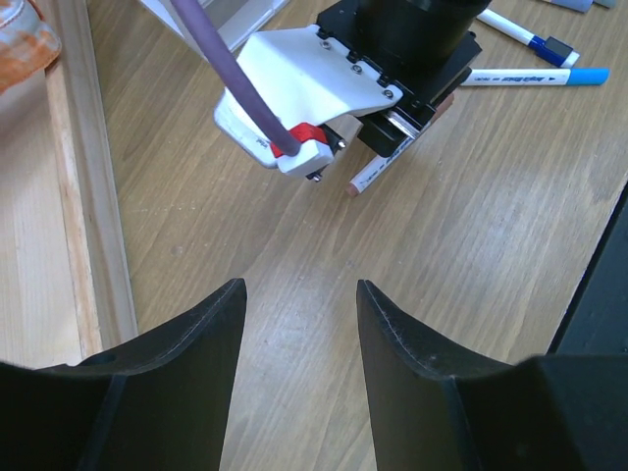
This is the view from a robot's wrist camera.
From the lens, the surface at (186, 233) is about 0.338 m away.
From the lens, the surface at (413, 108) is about 0.191 m away.
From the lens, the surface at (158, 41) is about 0.375 m away.
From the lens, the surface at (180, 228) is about 0.339 m away.
